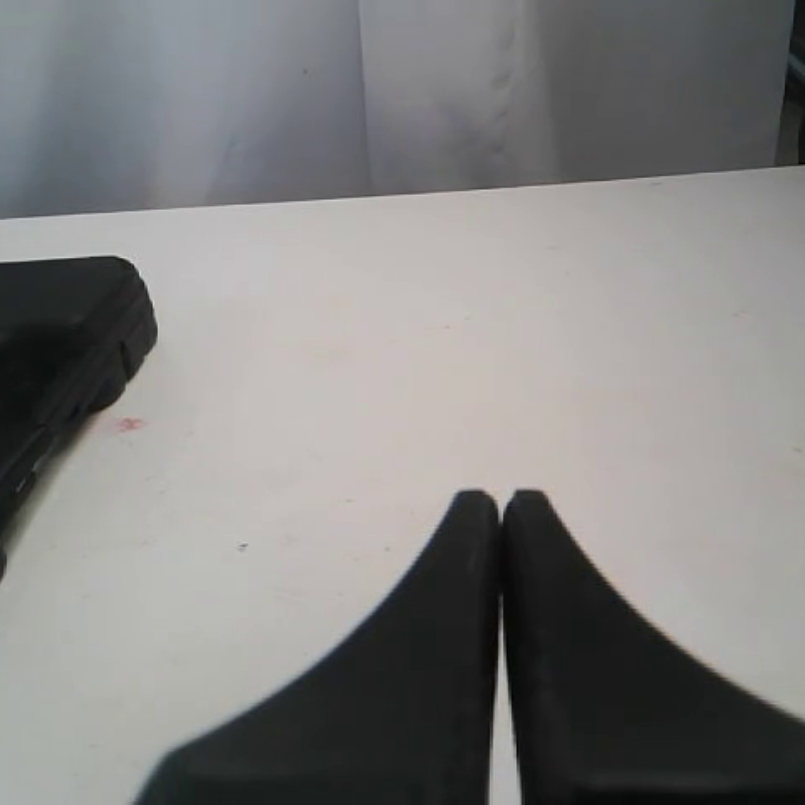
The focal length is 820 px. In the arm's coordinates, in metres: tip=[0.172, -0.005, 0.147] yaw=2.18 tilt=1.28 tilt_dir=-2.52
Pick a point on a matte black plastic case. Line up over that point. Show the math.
Matte black plastic case: pixel (51, 334)
Spot straight below the gripper: below the image
Error right in the image ≈ -0.233 m
Error up in the image ≈ 0.282 m
Image right, in the arm's axes = (cos(yaw), sin(yaw)) = (cos(2.18), sin(2.18)) = (-0.572, 0.820)
Image up, in the arm's axes = (-sin(yaw), cos(yaw)) = (-0.820, -0.572)
Move = error right × image right + error up × image up = -0.233 × (-0.572, 0.820) + 0.282 × (-0.820, -0.572) = (-0.098, -0.352) m
New position = tip + move = (0.172, -0.005) + (-0.098, -0.352) = (0.074, -0.357) m
Length of the move = √((-0.098)² + (-0.352)²) = 0.365 m
Already lined up (within 0.02 m)? 0.365 ≥ 0.02, so no
